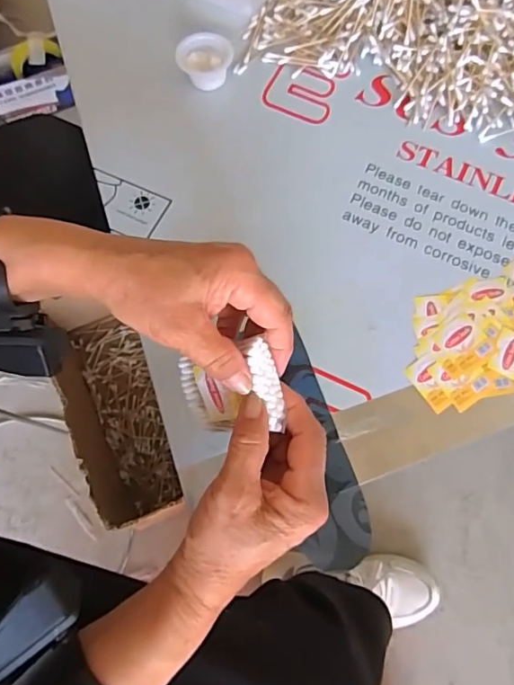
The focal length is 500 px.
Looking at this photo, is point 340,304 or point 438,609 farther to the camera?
point 438,609

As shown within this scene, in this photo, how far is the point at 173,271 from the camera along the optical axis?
0.269 m

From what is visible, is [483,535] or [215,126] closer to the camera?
[215,126]

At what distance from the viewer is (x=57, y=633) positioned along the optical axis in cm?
27.3

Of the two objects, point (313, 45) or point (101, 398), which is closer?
point (313, 45)

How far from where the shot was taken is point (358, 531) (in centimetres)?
37.3

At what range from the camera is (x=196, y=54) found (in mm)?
482

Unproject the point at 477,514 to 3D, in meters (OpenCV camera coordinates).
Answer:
(0.353, 0.271, 0.793)

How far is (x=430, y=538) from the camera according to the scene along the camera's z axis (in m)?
0.791

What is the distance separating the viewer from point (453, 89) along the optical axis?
45.3 centimetres

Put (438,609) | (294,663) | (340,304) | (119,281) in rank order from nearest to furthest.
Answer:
(119,281) < (294,663) < (340,304) < (438,609)

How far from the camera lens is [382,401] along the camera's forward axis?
0.400m

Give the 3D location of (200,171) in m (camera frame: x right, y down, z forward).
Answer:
(-0.052, -0.164, 0.474)

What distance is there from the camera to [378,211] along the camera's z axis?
0.449 metres

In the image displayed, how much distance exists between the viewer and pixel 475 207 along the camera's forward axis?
0.447m

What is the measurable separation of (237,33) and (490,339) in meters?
0.399

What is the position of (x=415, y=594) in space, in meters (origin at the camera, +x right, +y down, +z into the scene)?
(0.228, 0.355, 0.721)

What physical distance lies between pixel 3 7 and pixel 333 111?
103.4 centimetres

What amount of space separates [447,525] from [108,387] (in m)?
0.590

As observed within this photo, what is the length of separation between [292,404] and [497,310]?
22.2cm

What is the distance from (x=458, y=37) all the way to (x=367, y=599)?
24.34 inches

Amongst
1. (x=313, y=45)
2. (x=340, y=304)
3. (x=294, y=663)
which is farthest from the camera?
(x=313, y=45)

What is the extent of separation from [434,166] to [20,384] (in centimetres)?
74.3
